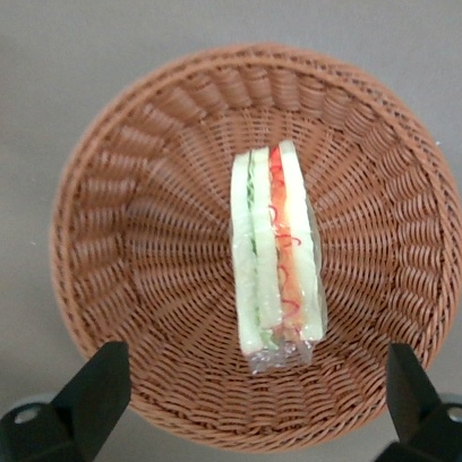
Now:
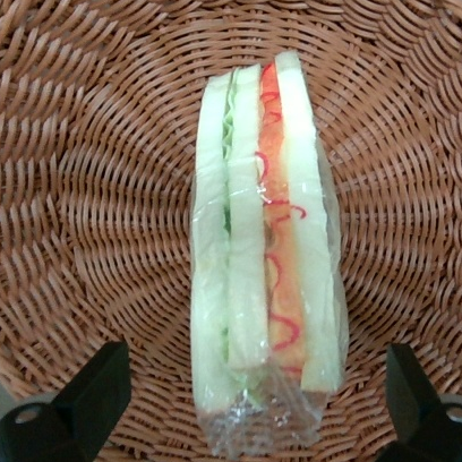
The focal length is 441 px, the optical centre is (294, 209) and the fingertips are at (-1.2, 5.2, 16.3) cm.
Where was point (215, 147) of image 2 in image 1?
[243, 202]
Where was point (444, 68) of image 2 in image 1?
[386, 150]
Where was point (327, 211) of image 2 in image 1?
[313, 240]
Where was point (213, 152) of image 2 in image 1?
[242, 205]
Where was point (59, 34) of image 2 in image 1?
[139, 128]
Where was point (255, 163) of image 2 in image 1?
[269, 212]
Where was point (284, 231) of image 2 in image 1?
[288, 252]
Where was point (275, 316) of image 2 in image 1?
[285, 300]
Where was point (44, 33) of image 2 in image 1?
[130, 128]
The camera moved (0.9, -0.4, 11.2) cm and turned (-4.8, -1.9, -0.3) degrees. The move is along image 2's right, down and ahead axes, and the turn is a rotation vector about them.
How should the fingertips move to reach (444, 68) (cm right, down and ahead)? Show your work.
Same point in image 1: (386, 150)
Lens distortion: small
With the camera's turn undone = (386, 150) rotated by (4.8, 1.9, 0.3) degrees = (403, 112)
Parallax in y = 112 - 68 = 44 px
Pixels from centre = 112 - 209 = -97 px
Depth = (focal length × move down - pixels from centre × move ahead) / parallax = (441 × (-0.4) - (-97) × 11.2) / 44 = (-176.4 - (-1086.4)) / 44 = 910 / 44 = 20.7 cm
Right of the camera = (x - centre x) × depth / focal length = (444 - 294) × 20.7 / 441 = 7.0 cm
Down from the camera = (y - centre y) × depth / focal length = (68 - 209) × 20.7 / 441 = -6.6 cm
Offset = (right, down, depth) - fingertips = (7.0, -6.6, 20.7) - (-1.2, 5.2, 16.3) = (8.2, -11.8, 4.4) cm
Between the fingers? no
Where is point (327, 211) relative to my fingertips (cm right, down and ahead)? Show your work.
Same point in image 1: (313, 240)
Lens distortion: small
With the camera's turn undone = (313, 240) rotated by (4.8, 1.9, 0.3) degrees = (328, 203)
Parallax in y = 203 - 211 = -8 px, too small to triangulate
Estimated depth ≈ 15.7 cm
Right of the camera = (x - centre x) × depth / focal length = (327 - 294) × 15.7 / 441 = 1.2 cm
Down from the camera = (y - centre y) × depth / focal length = (211 - 209) × 15.7 / 441 = 0.1 cm
Offset = (right, down, depth) - fingertips = (1.2, 0.1, 15.7) - (-1.2, 5.2, 16.3) = (2.4, -5.1, -0.6) cm
Between the fingers? no
